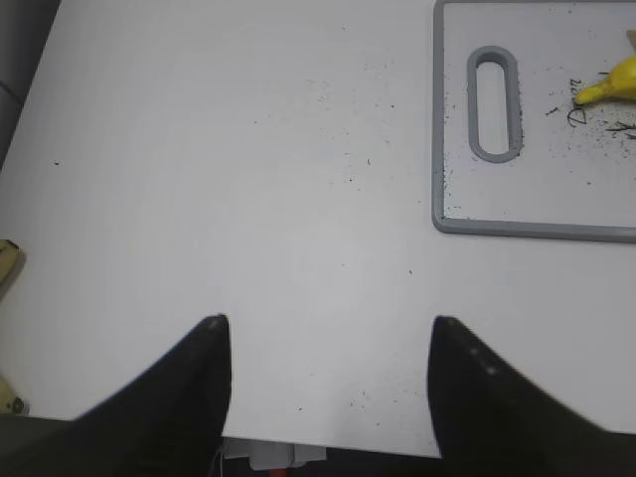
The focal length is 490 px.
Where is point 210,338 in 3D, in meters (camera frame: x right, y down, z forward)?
(-0.024, 0.024, 0.104)

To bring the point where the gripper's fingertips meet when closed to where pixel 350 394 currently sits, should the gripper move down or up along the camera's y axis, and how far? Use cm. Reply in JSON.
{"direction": "down", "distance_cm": 8.4}

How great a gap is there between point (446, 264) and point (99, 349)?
0.865 feet

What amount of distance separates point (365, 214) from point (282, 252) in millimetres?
71

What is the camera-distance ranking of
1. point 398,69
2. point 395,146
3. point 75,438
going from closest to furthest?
point 75,438, point 395,146, point 398,69

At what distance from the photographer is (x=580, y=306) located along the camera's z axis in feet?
1.12

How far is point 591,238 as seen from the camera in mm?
356

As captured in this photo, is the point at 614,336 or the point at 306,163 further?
the point at 306,163

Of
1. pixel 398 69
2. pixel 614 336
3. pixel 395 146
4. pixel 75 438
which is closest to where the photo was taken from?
pixel 75 438

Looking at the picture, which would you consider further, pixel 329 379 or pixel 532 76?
pixel 532 76

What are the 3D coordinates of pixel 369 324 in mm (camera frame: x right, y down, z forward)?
(34, 72, 350)

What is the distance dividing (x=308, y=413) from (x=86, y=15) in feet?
1.41

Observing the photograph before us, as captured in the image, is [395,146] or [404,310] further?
[395,146]

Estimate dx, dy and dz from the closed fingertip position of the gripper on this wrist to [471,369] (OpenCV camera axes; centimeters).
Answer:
(2.6, -0.5, -2.7)

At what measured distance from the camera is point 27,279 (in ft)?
1.28

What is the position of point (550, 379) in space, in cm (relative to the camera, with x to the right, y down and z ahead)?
(15.1, 10.3, 32.6)

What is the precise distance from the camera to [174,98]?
439 millimetres

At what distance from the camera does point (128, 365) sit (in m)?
0.36

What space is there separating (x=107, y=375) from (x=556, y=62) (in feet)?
1.41

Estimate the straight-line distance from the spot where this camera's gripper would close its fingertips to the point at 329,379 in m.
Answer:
0.23

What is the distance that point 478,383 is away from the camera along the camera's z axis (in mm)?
90

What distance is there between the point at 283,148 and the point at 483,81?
0.18 meters

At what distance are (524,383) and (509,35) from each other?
0.41m

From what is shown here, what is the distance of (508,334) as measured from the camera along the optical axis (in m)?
0.34

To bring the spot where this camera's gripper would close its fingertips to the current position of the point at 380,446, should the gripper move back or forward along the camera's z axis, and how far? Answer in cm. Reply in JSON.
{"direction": "forward", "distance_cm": 20.1}

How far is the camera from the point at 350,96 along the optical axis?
16.58 inches

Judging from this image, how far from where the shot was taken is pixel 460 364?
0.10 metres
